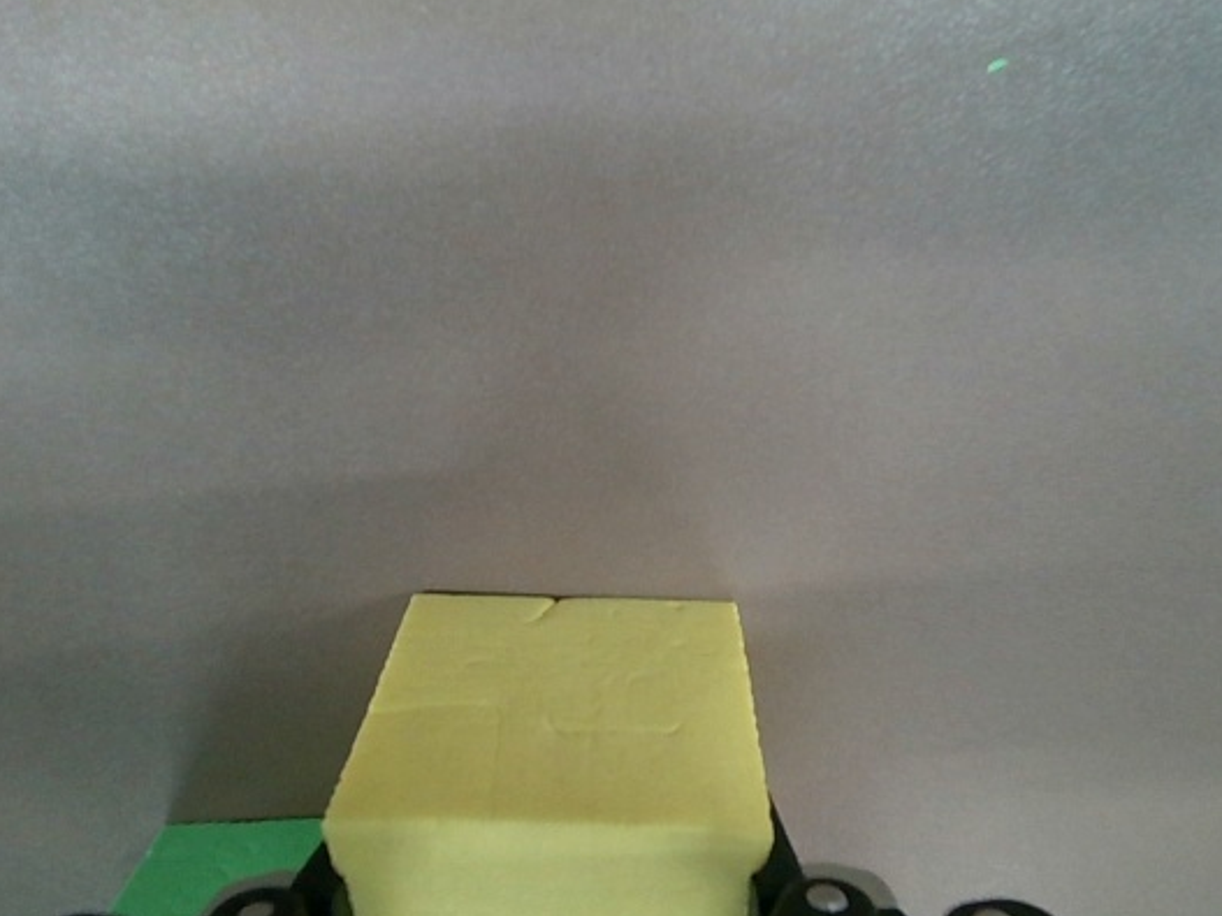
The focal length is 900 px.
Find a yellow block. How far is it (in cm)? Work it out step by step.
Location: (548, 829)
Edge pixels: (325, 816), (768, 816)
Apparent size = 768 − 325 = 443 px
Actual size ≈ 5.9 cm
Depth = focal length × actual size ÷ apparent size = 900 × 5.9 ÷ 443 = 12.0 cm
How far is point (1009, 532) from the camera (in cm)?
16.4
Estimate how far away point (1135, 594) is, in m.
0.167
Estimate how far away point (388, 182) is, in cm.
14.5
